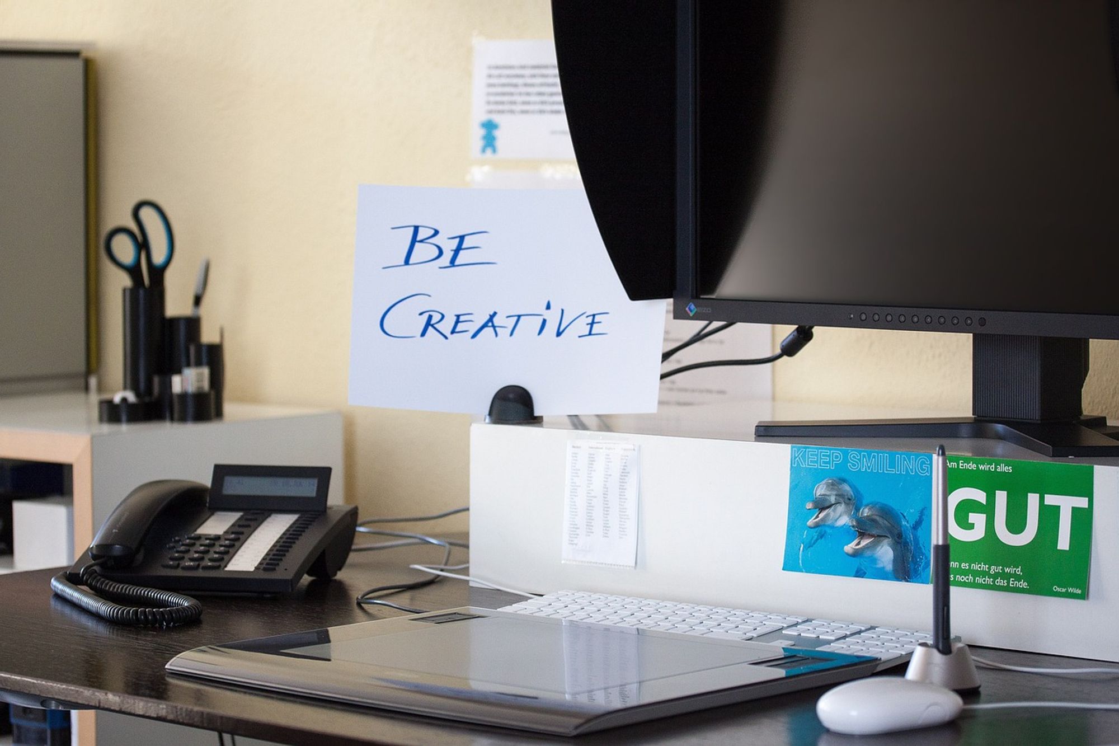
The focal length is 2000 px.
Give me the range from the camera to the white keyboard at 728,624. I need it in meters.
About 1.672 meters.

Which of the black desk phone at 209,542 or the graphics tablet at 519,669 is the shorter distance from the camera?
It looks like the graphics tablet is nearer.

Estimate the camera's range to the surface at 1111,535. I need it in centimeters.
160.4 centimeters, roughly.

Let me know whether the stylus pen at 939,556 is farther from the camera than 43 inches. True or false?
True

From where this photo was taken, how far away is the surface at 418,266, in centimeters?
Roughly 196.7 centimeters.

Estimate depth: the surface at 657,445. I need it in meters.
I'd estimate 1.805 meters.

